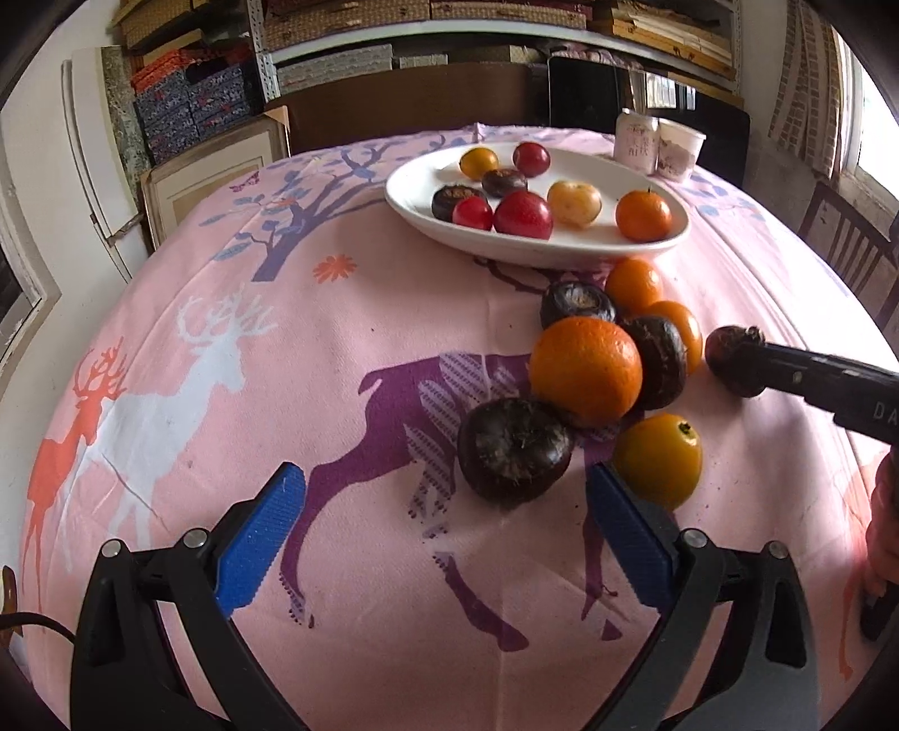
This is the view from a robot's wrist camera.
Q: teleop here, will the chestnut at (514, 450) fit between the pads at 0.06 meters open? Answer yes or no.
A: yes
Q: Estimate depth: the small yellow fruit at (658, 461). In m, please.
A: about 0.096 meters
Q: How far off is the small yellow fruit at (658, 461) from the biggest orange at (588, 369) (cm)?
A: about 4.1 centimeters
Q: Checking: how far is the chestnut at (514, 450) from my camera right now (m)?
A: about 0.114 meters
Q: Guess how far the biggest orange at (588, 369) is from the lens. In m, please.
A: about 0.115 meters
